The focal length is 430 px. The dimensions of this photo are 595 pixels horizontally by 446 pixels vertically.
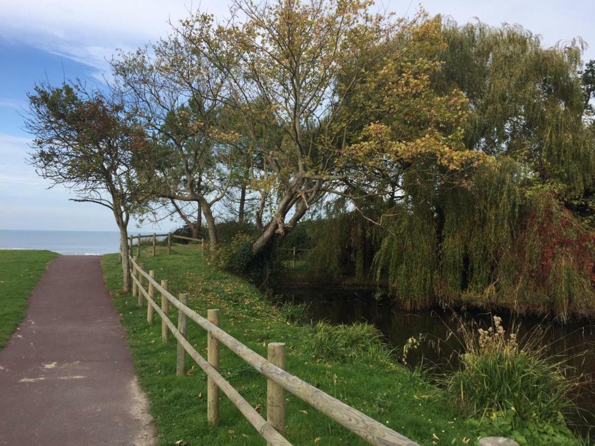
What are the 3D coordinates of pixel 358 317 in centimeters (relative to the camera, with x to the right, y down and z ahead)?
(218, 338, 1520)

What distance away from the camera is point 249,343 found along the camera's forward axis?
24.9ft

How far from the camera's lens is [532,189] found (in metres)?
14.4

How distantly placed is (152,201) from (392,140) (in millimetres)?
13511

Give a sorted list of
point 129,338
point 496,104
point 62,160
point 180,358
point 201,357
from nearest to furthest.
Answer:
1. point 201,357
2. point 180,358
3. point 129,338
4. point 62,160
5. point 496,104

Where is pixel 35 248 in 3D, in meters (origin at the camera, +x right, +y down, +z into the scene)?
(-20.56, 1.97, 33.59)

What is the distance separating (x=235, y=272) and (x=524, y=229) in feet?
37.1

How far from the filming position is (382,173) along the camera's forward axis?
50.2ft

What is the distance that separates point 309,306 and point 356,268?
3.81 metres

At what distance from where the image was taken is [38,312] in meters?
10.1

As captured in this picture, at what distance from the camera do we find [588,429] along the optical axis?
6121 millimetres

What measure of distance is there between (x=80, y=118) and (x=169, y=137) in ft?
31.4

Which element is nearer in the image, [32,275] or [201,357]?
[201,357]

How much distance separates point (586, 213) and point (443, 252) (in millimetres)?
5902

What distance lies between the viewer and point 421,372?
8.16 metres

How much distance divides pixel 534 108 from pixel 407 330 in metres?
9.83

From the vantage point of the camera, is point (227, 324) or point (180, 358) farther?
point (227, 324)

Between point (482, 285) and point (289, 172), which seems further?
point (289, 172)

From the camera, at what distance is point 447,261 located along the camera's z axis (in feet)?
49.9

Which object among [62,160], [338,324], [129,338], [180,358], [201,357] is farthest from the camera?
[338,324]

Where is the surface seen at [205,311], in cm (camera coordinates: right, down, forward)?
(-229, 219, 1058)

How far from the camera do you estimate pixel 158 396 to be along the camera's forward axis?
5.28 metres

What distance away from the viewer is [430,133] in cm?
1373
